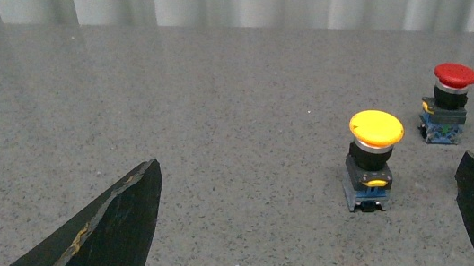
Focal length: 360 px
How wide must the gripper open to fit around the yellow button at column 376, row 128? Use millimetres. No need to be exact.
38

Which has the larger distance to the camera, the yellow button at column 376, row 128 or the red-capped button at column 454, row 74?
red-capped button

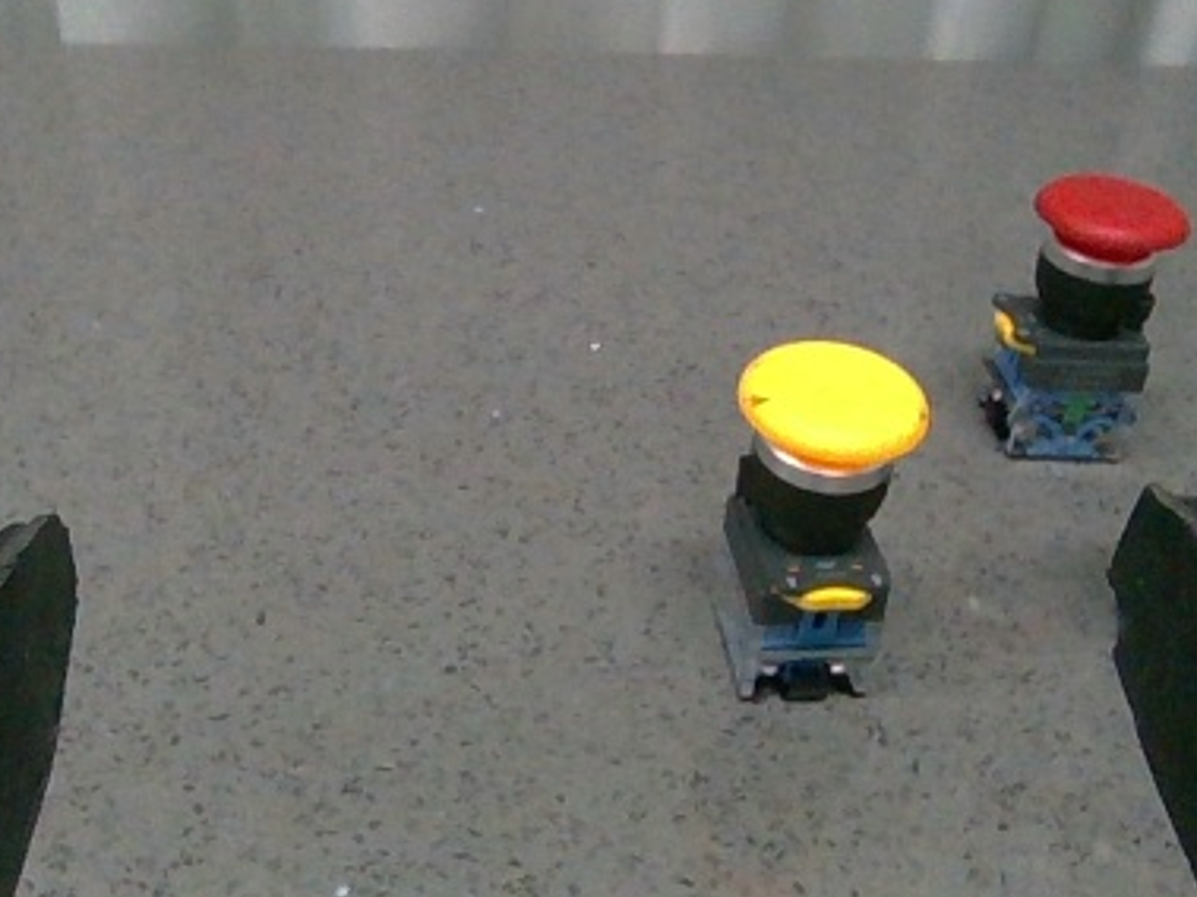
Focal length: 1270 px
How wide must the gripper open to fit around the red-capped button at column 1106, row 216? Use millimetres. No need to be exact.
35

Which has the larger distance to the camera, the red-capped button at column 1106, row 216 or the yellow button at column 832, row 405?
red-capped button

